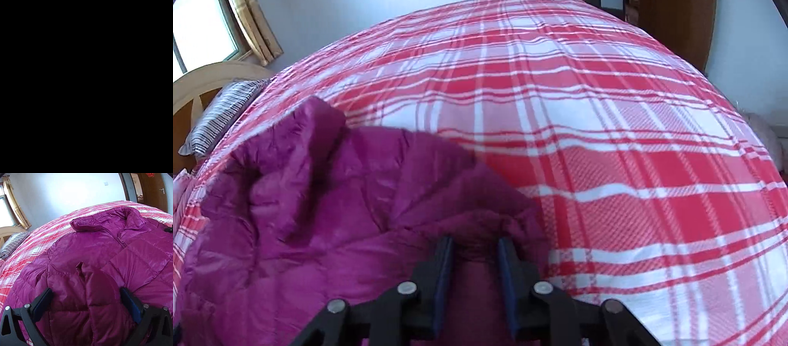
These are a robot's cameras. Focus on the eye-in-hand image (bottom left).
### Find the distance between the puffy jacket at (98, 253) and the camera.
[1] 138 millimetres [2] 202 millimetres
[1] 138 millimetres

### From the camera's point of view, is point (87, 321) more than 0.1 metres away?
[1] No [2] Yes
[1] No

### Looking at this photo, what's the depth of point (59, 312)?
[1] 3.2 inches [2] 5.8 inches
[1] 3.2 inches

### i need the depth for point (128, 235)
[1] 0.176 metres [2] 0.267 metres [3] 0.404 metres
[1] 0.176 metres

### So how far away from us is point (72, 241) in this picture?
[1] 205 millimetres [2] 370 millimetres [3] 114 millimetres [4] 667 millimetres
[1] 205 millimetres

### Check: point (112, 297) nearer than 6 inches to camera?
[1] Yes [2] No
[1] Yes

